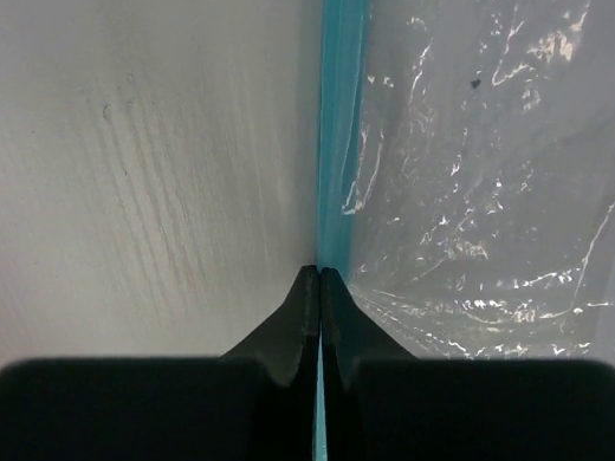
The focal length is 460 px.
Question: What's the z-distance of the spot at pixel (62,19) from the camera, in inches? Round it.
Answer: 5

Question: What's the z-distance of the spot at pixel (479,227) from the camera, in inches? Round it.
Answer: 6

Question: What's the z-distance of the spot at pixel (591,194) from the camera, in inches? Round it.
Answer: 6

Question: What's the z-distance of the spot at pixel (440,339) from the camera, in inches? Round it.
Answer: 6

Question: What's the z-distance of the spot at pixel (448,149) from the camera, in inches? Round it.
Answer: 5

